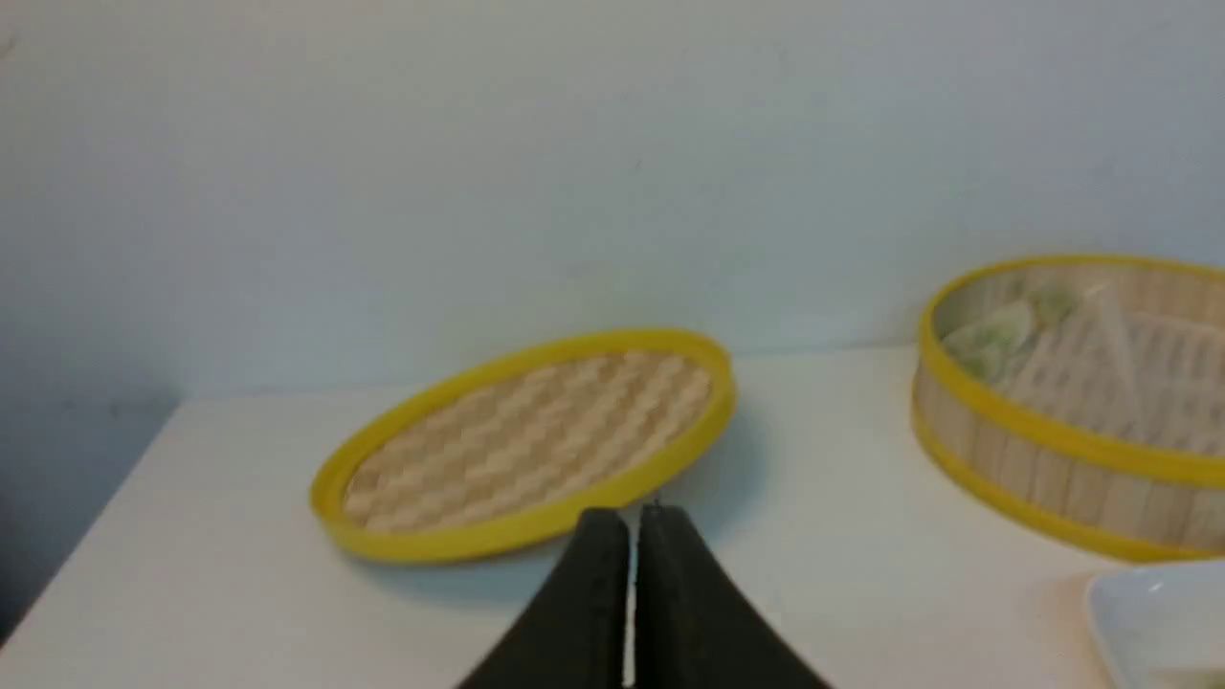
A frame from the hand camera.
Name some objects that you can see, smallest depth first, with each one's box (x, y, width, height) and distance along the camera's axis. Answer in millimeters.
1. white bowl: [1085, 560, 140, 129], 395 mm
2. yellow rimmed woven tray: [912, 256, 313, 305], 433 mm
3. yellow rimmed woven tray: [311, 330, 424, 232], 491 mm

